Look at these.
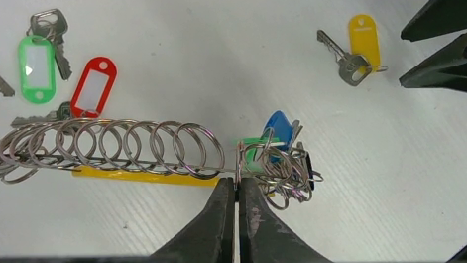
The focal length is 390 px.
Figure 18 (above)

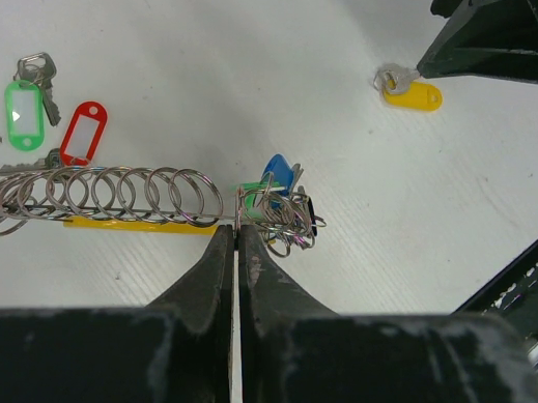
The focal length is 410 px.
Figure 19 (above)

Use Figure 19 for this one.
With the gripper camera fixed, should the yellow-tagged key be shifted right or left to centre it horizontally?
Left
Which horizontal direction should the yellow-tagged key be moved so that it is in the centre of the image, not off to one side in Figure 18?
Left
